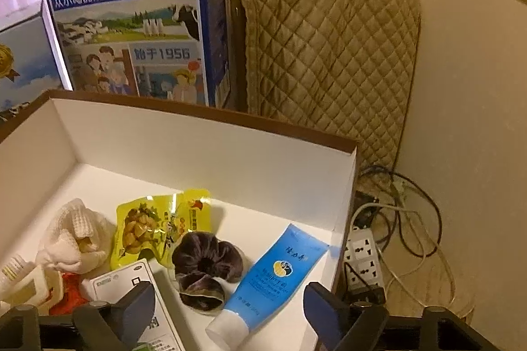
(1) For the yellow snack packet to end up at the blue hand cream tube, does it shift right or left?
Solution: Right.
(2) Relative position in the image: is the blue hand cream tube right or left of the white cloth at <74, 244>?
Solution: Right.
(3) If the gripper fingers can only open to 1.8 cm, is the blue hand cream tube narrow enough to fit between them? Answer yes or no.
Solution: No.
